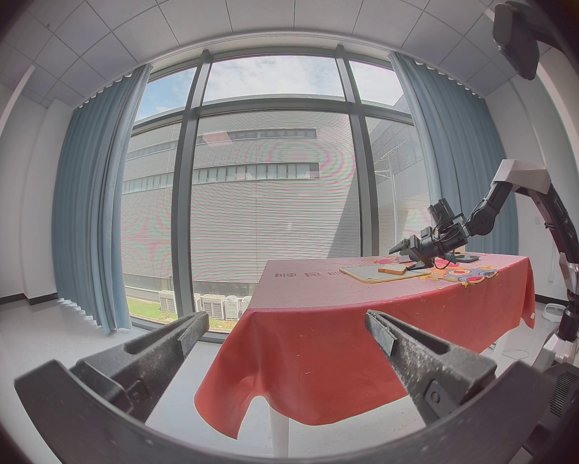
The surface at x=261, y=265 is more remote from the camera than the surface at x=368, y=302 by 941 mm.
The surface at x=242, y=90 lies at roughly 1182 mm from the camera.
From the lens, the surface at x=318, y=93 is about 1214 mm away.
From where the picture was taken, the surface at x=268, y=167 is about 1195 mm away.
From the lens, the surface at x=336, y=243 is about 1236 mm away.
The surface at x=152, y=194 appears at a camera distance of 1108 mm.
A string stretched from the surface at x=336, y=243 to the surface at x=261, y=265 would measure 576 mm.
